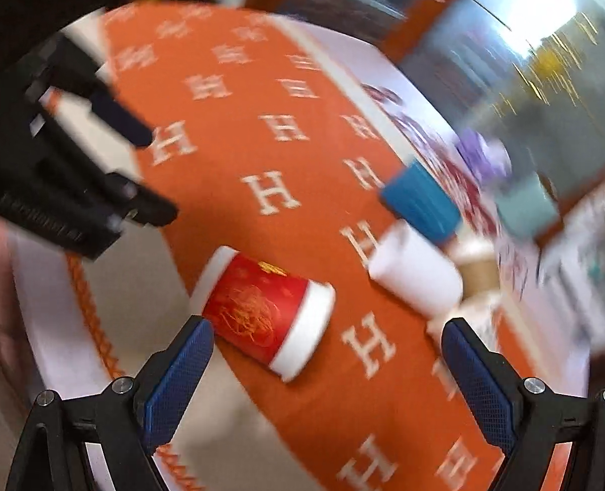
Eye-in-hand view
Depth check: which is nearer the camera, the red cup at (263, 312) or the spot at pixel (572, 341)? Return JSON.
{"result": "red cup at (263, 312)"}
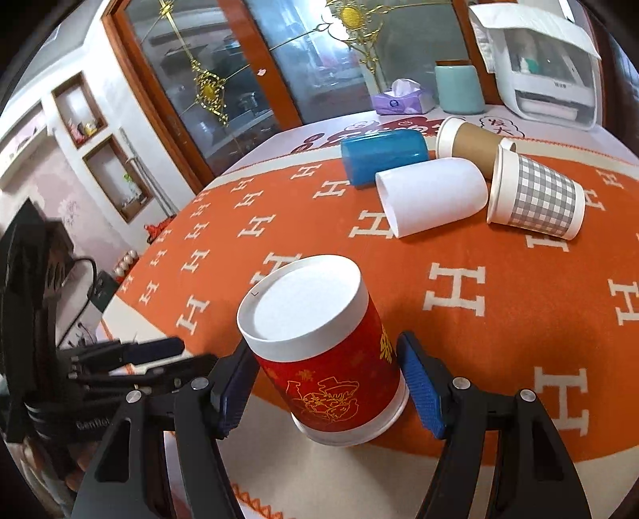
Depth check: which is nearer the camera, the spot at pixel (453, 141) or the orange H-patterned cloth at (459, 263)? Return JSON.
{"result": "orange H-patterned cloth at (459, 263)"}
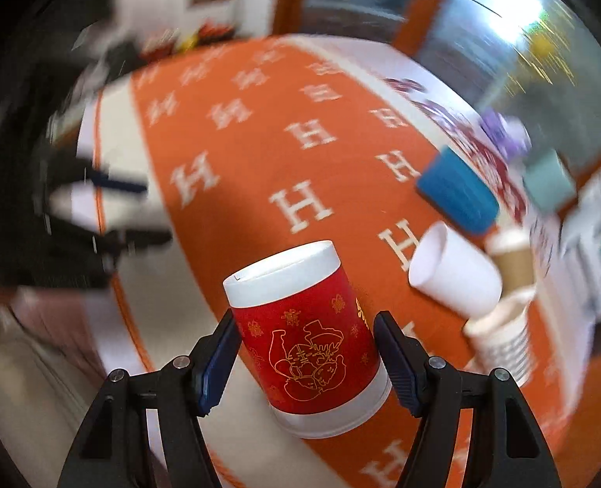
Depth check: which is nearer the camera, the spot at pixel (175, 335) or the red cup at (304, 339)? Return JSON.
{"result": "red cup at (304, 339)"}
